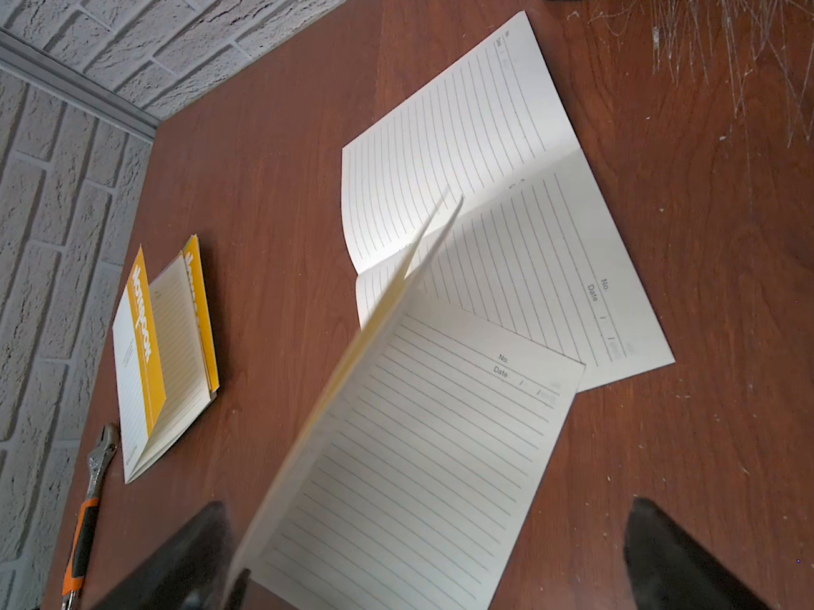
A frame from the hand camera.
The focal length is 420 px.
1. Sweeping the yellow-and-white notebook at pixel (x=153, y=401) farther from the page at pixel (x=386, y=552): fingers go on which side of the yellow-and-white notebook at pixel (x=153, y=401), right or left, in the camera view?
right
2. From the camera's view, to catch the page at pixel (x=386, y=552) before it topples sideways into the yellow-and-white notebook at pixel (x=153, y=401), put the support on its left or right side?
left
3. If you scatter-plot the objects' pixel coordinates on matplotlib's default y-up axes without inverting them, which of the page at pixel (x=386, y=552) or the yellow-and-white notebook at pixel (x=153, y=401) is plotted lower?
the yellow-and-white notebook
